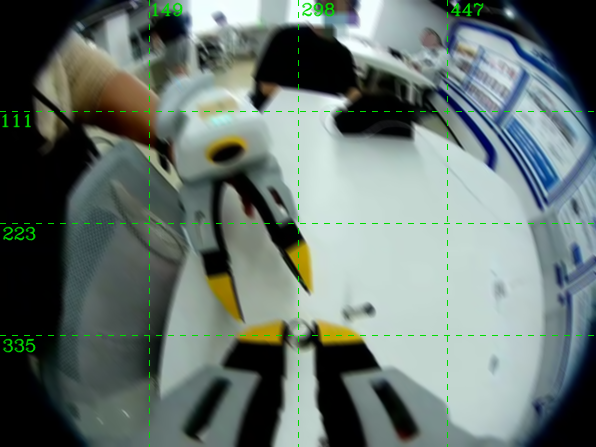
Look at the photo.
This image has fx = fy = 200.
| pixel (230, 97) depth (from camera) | 4 inches |
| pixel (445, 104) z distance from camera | 86 inches |
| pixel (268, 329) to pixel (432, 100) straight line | 173 inches |
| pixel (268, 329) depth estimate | 3 inches |
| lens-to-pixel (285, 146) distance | 14 inches |
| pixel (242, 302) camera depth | 8 inches |
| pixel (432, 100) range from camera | 100 inches |
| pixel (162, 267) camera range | 10 inches |
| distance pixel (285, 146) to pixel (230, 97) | 10 inches |
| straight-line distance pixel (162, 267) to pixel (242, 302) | 6 inches |
